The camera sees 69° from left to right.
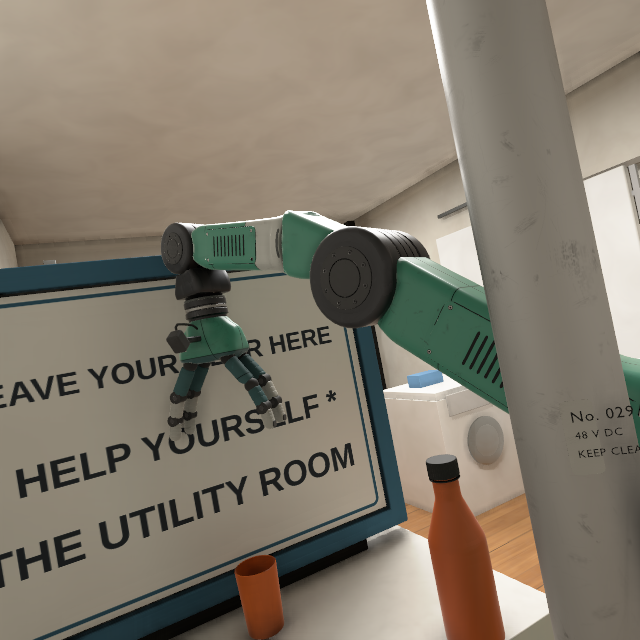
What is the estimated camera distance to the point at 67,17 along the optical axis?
1634 millimetres

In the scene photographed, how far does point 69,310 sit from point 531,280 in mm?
658

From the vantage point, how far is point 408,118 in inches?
117.55

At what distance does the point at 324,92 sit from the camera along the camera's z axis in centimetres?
246.9

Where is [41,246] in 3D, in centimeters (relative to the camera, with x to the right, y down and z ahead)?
(-245.4, -64.8, 412.8)

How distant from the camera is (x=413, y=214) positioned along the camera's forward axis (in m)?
4.56

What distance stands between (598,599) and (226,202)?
4.04m

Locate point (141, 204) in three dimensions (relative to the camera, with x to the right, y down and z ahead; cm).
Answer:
(-138.3, -89.5, 363.1)

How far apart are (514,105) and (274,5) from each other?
192.1cm

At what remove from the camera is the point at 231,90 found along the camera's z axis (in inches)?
89.92

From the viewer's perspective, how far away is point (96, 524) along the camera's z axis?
664 millimetres

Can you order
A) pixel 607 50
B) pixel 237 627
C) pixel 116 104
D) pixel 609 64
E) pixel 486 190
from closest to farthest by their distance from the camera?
pixel 486 190 → pixel 237 627 → pixel 116 104 → pixel 607 50 → pixel 609 64

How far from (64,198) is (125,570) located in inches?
125.40

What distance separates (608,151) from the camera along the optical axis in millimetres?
2897

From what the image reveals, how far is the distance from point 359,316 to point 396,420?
312.2 centimetres

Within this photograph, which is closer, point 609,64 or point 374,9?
point 374,9

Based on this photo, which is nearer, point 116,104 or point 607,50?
point 116,104

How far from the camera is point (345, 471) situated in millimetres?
850

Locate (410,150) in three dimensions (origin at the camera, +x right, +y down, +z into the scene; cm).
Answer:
(68.8, -128.9, 356.2)

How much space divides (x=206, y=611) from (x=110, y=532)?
19.4cm

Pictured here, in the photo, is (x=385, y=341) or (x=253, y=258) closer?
(x=253, y=258)

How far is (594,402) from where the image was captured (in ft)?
0.66

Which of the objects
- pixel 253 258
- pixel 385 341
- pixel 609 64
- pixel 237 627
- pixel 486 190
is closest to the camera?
pixel 486 190
